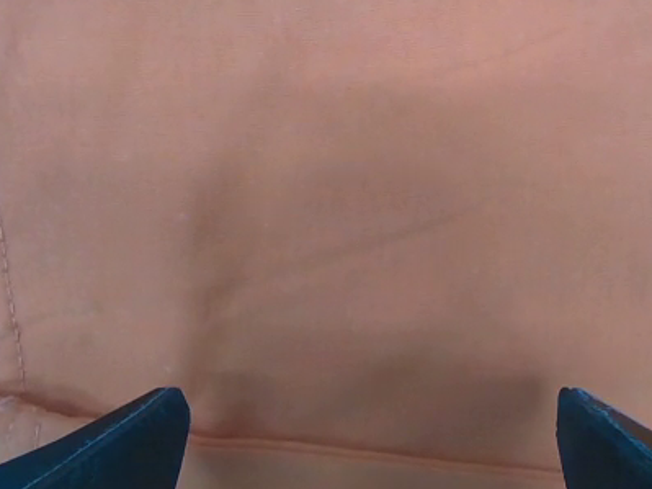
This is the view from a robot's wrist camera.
**depth from camera for the point at (178, 193)
I need it in inches. Return JSON.**
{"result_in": 6.5}

**camera to the point at (205, 257) distance pls
I need it in inches. Return JSON.**
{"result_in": 6.5}

**please estimate depth for the point at (7, 437)
I need it in inches. Return JSON.**
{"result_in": 7.0}

**Between the point at (237, 285) and the point at (205, 257), what's the distance (inches)? Return JSON.**
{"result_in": 0.4}

**Tell me how far into the scene the point at (237, 285) sits, measured from the camera. I need it in inches. Return JSON.**
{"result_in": 6.5}

**Could you work out the distance between the point at (437, 432) and the point at (178, 193) (inches)? Return JSON.**
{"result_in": 3.5}

**How far away from the viewer does the point at (23, 54) sit (inches)? Return JSON.**
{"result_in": 6.5}

